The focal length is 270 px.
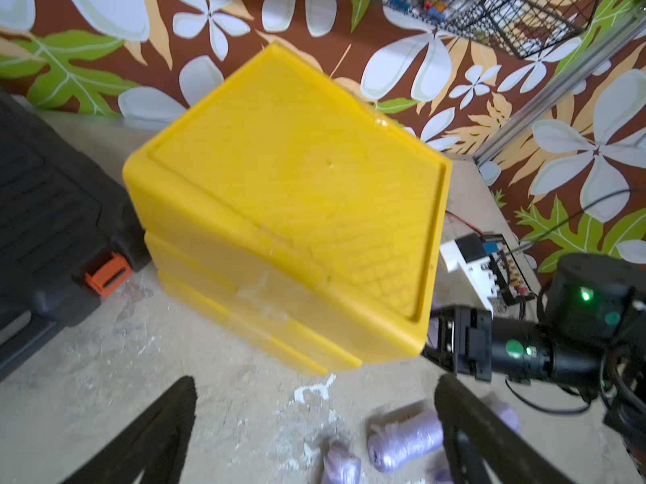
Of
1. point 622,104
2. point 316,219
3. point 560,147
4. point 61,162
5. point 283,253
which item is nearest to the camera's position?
point 283,253

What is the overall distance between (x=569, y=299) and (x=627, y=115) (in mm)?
539

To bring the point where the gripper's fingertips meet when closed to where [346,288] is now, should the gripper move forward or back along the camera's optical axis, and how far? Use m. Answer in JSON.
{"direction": "forward", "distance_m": 0.068}

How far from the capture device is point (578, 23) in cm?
49.0

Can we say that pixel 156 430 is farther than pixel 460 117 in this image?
No

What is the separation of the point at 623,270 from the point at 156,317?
1.518 feet

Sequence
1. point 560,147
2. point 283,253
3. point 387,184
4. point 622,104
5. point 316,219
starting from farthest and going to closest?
point 560,147
point 622,104
point 387,184
point 316,219
point 283,253

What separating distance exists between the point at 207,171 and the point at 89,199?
0.639ft

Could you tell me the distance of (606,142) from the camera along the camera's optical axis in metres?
0.553

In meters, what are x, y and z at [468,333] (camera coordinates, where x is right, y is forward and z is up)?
(0.144, 0.272, -0.085)

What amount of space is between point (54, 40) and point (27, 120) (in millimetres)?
122

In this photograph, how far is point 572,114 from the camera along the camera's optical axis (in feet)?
1.966

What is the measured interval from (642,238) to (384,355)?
2.126ft

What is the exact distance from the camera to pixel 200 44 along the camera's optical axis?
0.369 meters

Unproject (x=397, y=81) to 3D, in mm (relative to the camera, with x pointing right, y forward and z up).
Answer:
(137, 502, 279)

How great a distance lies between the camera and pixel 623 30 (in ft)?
1.654

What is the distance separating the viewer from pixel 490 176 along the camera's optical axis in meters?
0.770

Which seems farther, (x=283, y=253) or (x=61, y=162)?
(x=61, y=162)

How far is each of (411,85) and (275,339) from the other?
49.4cm

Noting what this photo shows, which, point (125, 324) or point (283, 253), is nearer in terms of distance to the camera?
point (283, 253)

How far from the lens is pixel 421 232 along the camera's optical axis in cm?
21.3

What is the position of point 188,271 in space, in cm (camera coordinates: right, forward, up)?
(-11.1, 22.4, -2.3)

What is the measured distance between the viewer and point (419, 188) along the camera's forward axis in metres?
0.236

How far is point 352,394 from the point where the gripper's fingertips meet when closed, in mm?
301

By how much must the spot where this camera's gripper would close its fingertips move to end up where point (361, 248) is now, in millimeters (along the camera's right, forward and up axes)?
(27, 89, 45)

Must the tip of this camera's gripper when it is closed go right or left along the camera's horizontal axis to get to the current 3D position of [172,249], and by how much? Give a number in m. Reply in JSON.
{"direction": "left", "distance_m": 0.110}

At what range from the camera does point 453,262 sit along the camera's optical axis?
0.318m
